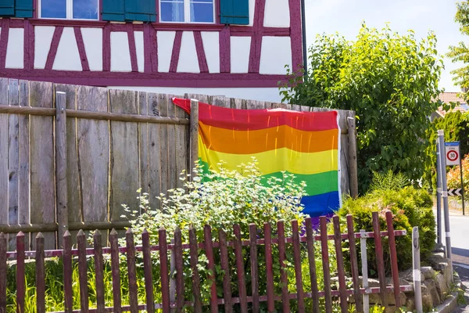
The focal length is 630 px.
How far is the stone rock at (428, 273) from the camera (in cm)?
648.2
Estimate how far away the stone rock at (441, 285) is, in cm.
665.6
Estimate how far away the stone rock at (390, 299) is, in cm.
588.7
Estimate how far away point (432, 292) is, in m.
6.264
